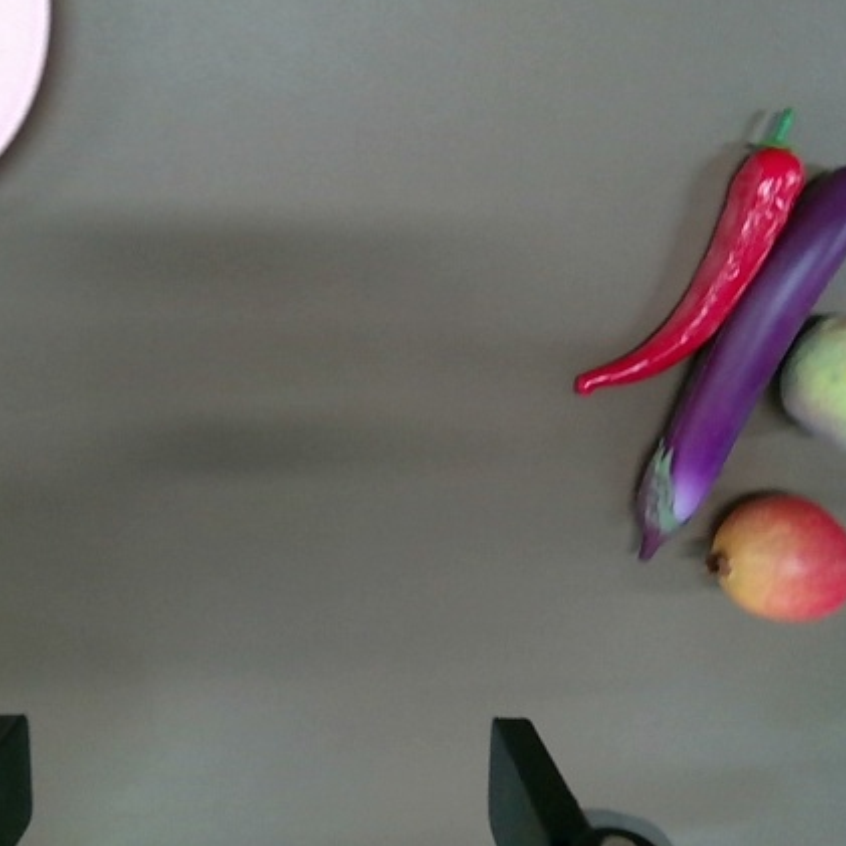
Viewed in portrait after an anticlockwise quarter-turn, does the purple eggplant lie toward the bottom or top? Top.
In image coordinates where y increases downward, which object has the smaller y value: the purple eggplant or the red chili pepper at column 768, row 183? The red chili pepper.
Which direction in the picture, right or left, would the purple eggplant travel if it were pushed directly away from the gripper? Right.
